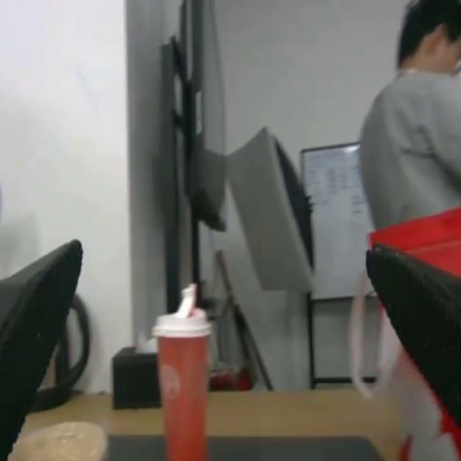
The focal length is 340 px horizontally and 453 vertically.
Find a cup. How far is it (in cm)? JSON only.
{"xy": [181, 335], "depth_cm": 47.9}
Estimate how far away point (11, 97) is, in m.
1.02
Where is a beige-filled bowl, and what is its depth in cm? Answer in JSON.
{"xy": [62, 453], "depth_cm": 50.3}
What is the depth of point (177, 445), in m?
0.50
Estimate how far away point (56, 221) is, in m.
0.99
